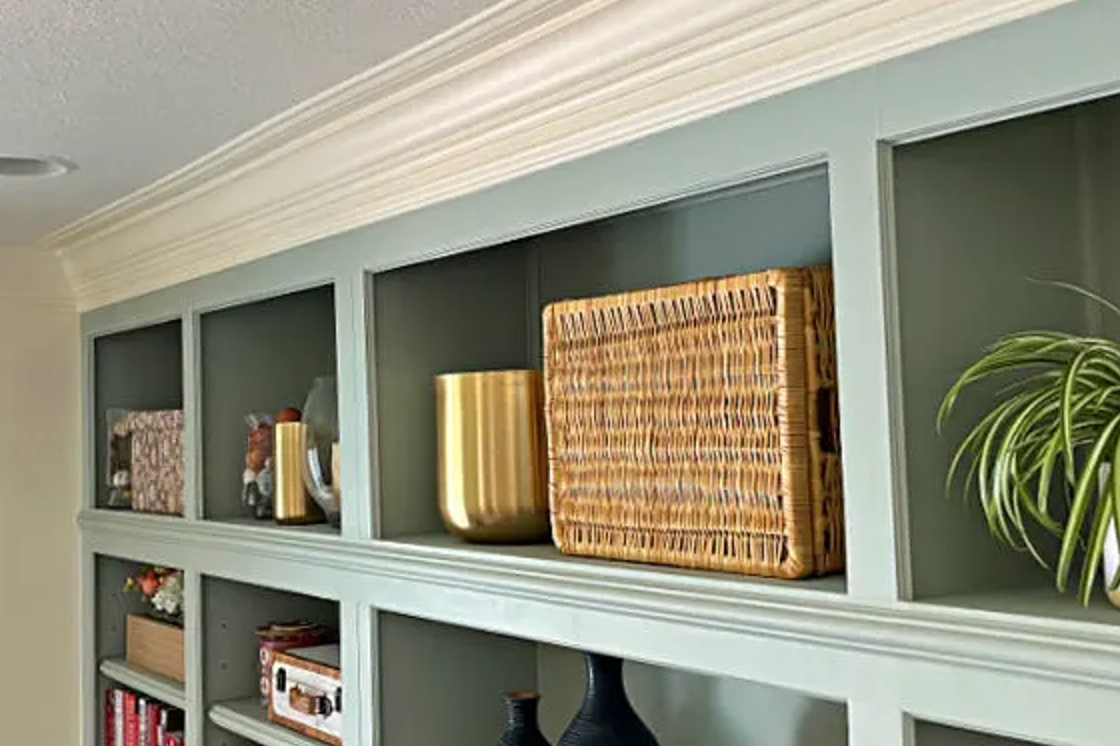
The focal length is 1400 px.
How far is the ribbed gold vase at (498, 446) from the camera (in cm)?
210.7
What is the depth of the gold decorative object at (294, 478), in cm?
265.4
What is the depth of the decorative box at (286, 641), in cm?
286.1
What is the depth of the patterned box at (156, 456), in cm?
326.6
